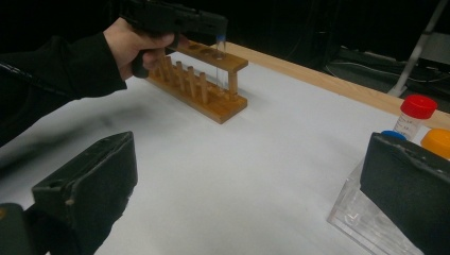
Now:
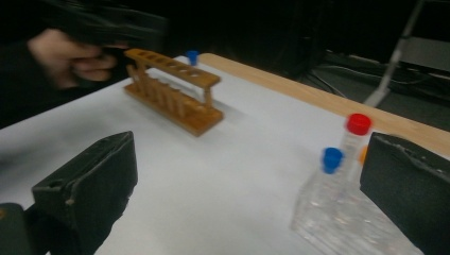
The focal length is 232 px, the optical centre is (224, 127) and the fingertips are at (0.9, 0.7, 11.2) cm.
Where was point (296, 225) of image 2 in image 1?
[334, 218]
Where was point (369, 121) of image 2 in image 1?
[434, 104]
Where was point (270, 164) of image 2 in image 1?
[300, 153]
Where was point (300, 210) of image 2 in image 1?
[343, 201]
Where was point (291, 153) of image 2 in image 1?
[322, 143]
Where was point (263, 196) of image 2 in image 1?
[295, 186]
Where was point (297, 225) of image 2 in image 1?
[335, 218]
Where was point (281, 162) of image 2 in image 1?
[312, 152]
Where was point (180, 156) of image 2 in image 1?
[204, 143]
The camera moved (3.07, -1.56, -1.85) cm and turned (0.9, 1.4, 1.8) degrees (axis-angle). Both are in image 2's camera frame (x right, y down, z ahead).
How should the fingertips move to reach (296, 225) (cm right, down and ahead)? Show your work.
Match in image 1: (334, 218)
Lens distortion: small
Corrected for the turn = (334, 218) rotated by (-0.9, -1.4, -1.8) degrees = (331, 218)
Parallax in x = 331 - 296 = 35 px
Pixels from centre = 331 - 224 = 107 px
Depth = (focal length * move right - pixels from centre * move ahead) / parallax = (232 * 3.07 - 107 * (-1.85)) / 35 = (712.24 - (-197.95)) / 35 = 910.19 / 35 = 26.0 cm
Right of the camera ≈ 8.1 cm
Down from the camera ≈ 11.2 cm
Offset = (right, down, depth) - fingertips = (8.1, 11.2, 26.0) - (0.9, 0.7, 11.2) = (7.2, 10.5, 14.8) cm
Is that point where the fingertips would close? no
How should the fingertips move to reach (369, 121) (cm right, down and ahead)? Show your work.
Match in image 1: (434, 104)
Lens distortion: small
Corrected for the turn = (434, 104) rotated by (-0.9, -1.4, -1.8) degrees = (423, 102)
Parallax in x = 423 - 369 = 54 px
Pixels from centre = 423 - 224 = 199 px
Depth = (focal length * move right - pixels from centre * move ahead) / parallax = (232 * 3.07 - 199 * (-1.85)) / 54 = (712.24 - (-368.15)) / 54 = 1080.39 / 54 = 20.0 cm
Right of the camera ≈ 12.7 cm
Down from the camera ≈ -0.5 cm
Offset = (right, down, depth) - fingertips = (12.7, -0.5, 20.0) - (0.9, 0.7, 11.2) = (11.8, -1.2, 8.8) cm
Is that point where the fingertips would close? no
